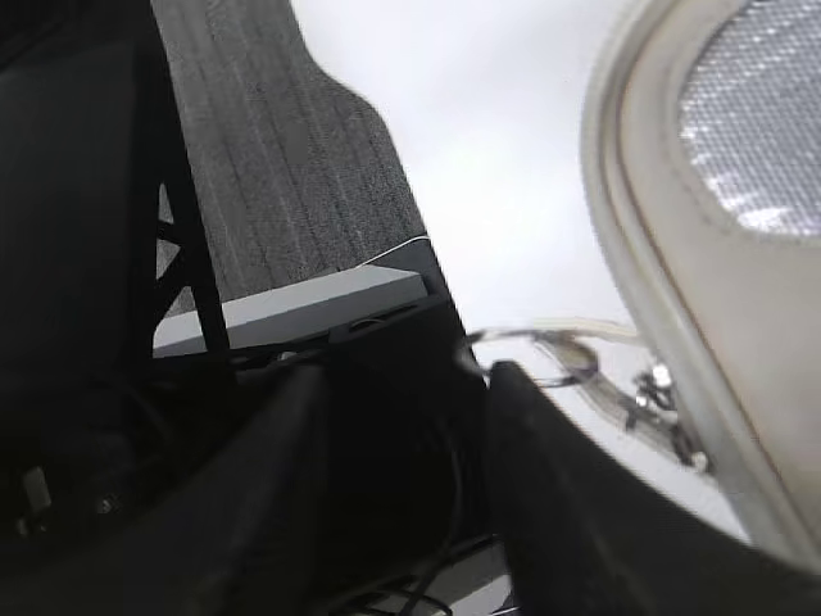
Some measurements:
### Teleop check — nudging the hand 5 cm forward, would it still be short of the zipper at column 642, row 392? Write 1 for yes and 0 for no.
1

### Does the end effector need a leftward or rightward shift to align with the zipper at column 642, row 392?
Right.

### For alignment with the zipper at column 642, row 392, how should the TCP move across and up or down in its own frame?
Right by 9.3 cm, down by 6.6 cm.

